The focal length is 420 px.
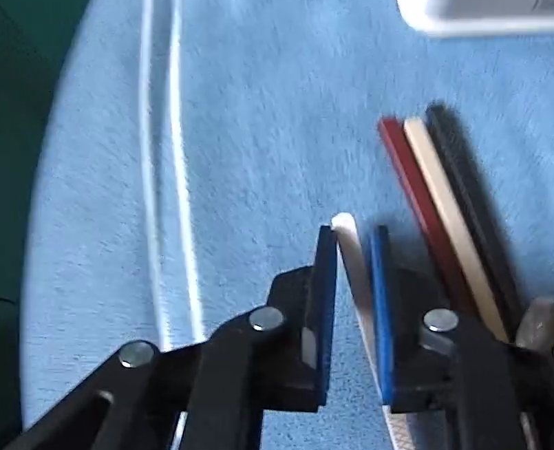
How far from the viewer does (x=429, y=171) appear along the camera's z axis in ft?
0.477

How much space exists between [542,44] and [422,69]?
0.066 meters

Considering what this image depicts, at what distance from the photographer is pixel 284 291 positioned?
0.099 m

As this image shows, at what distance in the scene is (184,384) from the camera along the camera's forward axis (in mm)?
80

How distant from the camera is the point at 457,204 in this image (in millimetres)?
145

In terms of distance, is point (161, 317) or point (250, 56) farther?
point (250, 56)

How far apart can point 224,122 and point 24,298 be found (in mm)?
114

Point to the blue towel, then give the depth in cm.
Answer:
[248,106], 16.2 cm

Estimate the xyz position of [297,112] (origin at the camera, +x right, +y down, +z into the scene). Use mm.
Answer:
(8, -43, 160)

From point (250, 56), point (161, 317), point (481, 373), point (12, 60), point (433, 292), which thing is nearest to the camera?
point (481, 373)

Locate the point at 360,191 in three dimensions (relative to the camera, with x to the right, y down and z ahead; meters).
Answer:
(0.030, -0.012, 0.150)

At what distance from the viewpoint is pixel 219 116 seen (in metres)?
0.162

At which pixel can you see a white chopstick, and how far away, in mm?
[360,292], 140 mm

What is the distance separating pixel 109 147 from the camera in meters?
0.163

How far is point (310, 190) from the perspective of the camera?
0.499 feet

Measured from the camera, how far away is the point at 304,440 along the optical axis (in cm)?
13.1

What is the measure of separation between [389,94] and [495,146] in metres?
0.048

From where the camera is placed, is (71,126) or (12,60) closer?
(71,126)

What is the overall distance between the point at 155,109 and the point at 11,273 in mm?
556
